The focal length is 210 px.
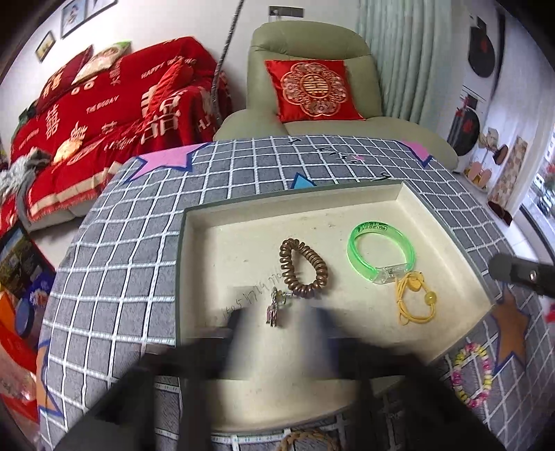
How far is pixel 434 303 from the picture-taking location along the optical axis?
167mm

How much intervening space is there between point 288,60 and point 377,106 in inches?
22.58

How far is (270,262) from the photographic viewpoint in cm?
20.6

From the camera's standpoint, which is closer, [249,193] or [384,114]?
[249,193]

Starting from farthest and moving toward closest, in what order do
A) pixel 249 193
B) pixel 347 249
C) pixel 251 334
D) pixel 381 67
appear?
pixel 381 67, pixel 249 193, pixel 347 249, pixel 251 334

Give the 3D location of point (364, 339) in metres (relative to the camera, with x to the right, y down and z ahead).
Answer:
(0.070, 0.084, 0.154)

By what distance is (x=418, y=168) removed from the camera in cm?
37.4

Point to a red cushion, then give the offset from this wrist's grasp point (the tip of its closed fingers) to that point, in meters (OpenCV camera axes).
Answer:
[312, 90], offset (0.146, -0.697, 0.663)

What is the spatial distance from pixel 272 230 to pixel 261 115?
26.14 inches

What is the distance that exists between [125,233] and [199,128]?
2.021 feet

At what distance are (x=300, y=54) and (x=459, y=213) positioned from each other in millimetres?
1102

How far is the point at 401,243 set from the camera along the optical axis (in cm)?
21.6

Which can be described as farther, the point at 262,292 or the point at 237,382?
the point at 262,292

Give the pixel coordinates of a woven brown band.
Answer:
(305, 439)

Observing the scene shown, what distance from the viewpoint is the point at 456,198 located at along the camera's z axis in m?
0.311

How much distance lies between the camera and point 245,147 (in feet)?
1.271

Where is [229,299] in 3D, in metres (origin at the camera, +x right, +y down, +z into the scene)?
(-0.045, 0.054, 0.180)

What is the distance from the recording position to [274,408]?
4.69 inches

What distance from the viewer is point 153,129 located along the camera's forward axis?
0.646m
